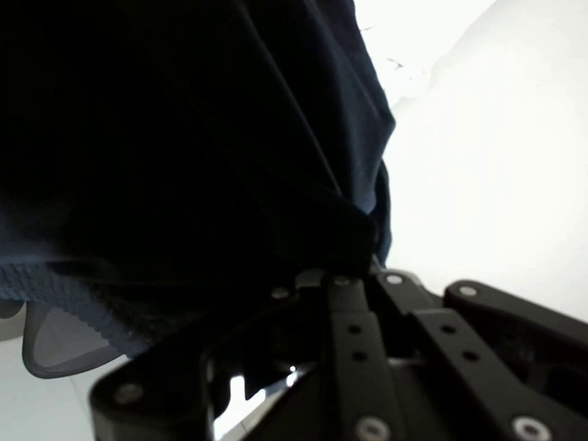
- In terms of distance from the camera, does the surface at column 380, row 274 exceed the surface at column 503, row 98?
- no
